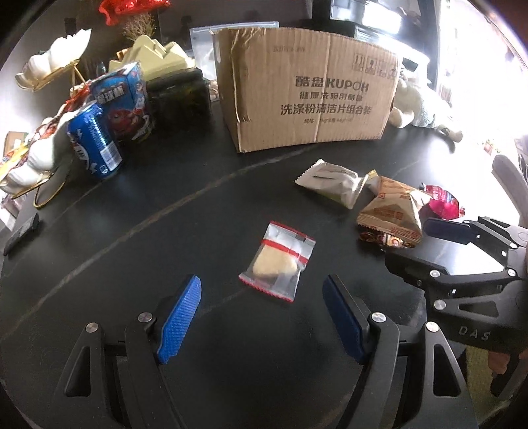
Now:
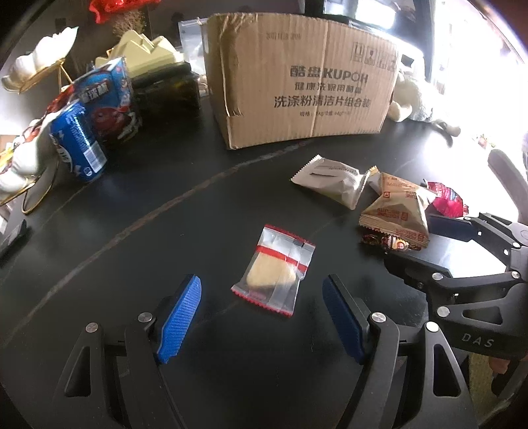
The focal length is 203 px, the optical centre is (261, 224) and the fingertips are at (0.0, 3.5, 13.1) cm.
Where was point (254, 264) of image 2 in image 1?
[260, 255]
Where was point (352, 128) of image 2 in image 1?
[354, 134]
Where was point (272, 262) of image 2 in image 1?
[276, 253]
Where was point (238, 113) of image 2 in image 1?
[247, 119]
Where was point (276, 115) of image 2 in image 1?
[282, 121]
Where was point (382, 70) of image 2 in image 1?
[383, 79]
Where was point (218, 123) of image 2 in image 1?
[228, 128]
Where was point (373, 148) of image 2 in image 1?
[373, 154]
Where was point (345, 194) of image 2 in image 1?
[344, 195]
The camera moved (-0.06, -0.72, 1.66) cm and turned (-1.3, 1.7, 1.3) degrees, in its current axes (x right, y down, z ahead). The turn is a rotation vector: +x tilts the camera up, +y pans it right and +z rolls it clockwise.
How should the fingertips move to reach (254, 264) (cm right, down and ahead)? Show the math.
In image 1: (260, 255)
Lens distortion: small
Without the rotation = (260, 255) rotated by (1.3, -1.7, -1.3) degrees = (255, 250)
Disparity in y = 250 − 264 = -14 px
Pixels from centre = 250 − 224 = 26 px
Depth = (focal length × move down − pixels from centre × move ahead) / disparity = (203 × (-0.72) − 26 × 1.66) / (-14) = (-146.16 − 43.16) / (-14) = -189.32 / (-14) = 13.5 cm
Right of the camera = (x − centre x) × depth / focal length = (254 − 261) × 13.5 / 203 = -0.5 cm
Down from the camera = (y − centre y) × depth / focal length = (264 − 224) × 13.5 / 203 = 2.7 cm
Offset = (right, down, depth) − fingertips = (-0.5, 2.7, 13.5) − (0.0, 3.5, 13.1) = (-0.5, -0.8, 0.4) cm
If I closed now, would that point be between the fingertips? maybe
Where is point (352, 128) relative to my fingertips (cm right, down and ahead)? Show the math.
In image 1: (354, 134)
Lens distortion: too large to triangulate
Depth by eye ≈ 23.3 cm
Right of the camera ≈ 12.4 cm
Down from the camera ≈ -12.9 cm
Offset = (right, down, depth) − fingertips = (12.4, -12.9, 23.3) − (0.0, 3.5, 13.1) = (12.4, -16.4, 10.2) cm
If I closed now, would that point be between the fingertips? no
